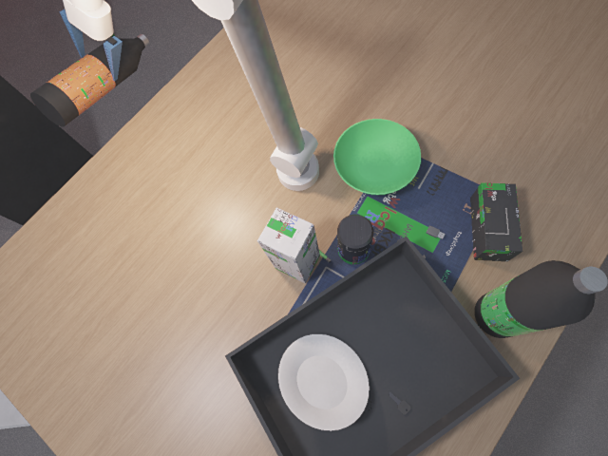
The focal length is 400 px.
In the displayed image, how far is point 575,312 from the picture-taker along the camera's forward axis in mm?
512

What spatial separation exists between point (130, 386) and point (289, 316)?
0.353 meters

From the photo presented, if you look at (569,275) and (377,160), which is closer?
(569,275)

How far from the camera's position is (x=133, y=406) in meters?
0.768

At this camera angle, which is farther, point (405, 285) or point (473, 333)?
point (405, 285)

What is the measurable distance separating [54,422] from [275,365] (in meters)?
0.444

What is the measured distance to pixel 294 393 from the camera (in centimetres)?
67.7

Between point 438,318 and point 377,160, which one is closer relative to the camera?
point 438,318

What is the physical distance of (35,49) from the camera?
2.110 m

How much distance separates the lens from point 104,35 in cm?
81.5

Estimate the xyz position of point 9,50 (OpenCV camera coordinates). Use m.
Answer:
(-1.578, -0.948, 2.126)

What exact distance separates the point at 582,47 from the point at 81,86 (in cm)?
117.1

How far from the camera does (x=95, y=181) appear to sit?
949 millimetres

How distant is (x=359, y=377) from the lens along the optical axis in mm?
727

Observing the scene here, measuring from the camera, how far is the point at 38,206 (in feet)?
5.387

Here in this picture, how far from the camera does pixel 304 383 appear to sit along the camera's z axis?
2.299 feet

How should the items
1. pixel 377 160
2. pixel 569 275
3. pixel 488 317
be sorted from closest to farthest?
pixel 569 275
pixel 488 317
pixel 377 160

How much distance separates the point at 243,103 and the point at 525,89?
66.9 centimetres

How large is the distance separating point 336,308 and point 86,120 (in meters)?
1.724

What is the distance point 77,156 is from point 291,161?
127.9cm

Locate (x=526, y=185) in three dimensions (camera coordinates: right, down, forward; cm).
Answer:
(47.4, -9.0, 84.6)

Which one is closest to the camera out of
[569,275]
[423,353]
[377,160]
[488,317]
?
[569,275]

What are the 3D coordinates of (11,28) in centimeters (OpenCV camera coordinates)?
(-160.5, -109.9, 218.4)
